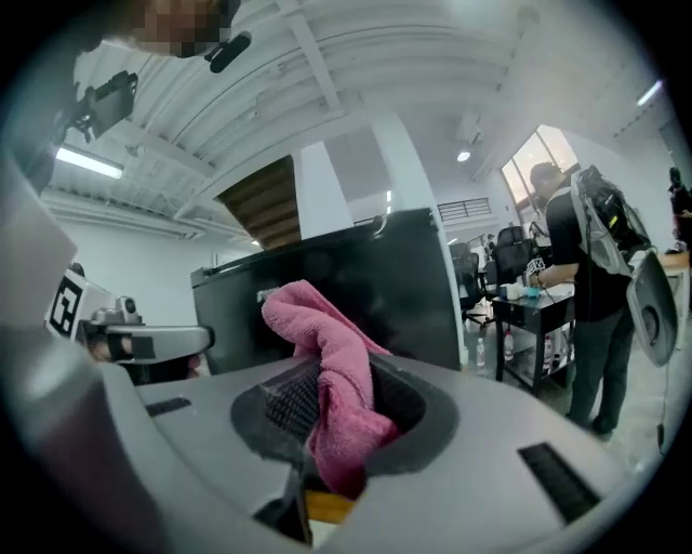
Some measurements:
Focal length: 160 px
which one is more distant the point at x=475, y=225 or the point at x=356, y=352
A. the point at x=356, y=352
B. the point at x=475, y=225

B

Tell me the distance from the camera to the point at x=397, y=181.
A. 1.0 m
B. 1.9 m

A

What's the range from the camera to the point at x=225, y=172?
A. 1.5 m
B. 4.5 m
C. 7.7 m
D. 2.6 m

A

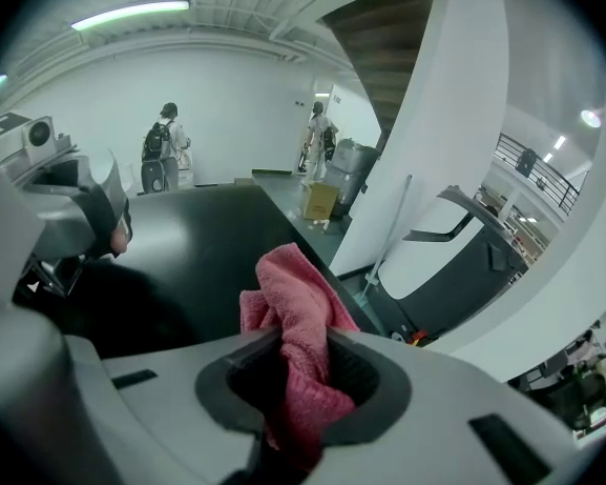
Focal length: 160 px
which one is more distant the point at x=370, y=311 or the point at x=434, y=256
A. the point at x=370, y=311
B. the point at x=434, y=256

A

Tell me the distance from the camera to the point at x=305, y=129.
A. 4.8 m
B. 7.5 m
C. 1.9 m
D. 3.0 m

D

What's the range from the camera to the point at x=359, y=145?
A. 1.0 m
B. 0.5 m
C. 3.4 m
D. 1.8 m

D

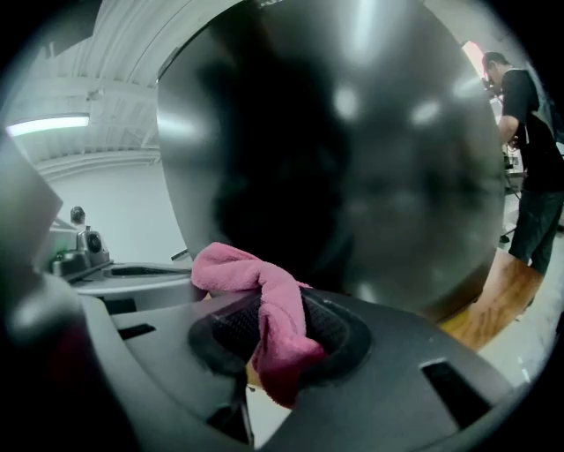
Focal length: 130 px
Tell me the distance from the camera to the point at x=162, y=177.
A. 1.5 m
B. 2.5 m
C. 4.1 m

B

